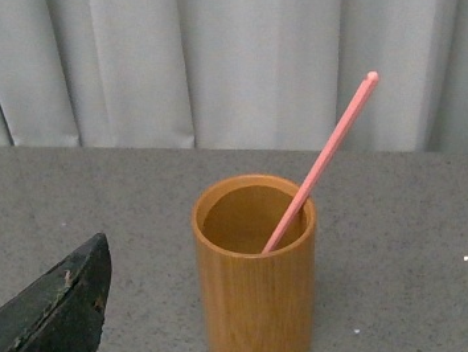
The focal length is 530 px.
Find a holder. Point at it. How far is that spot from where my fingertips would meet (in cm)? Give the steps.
Where the fingertips would meet: at (313, 247), depth ≈ 10.0 cm
Holder: at (254, 281), depth ≈ 32.5 cm
Ahead = object depth − fingertip depth = 32.5 − 10.0 = 22.5 cm
Right of the fingertips ≈ -1.9 cm
Down from the fingertips ≈ 7.1 cm
Total distance = √(ahead² + right² + down²) = √(22.5² + (-1.9)² + 7.1²) = 23.7 cm
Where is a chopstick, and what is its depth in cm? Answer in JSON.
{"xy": [321, 159], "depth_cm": 34.2}
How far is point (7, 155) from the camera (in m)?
0.627
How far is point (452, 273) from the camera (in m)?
0.470
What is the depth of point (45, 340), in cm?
7.6
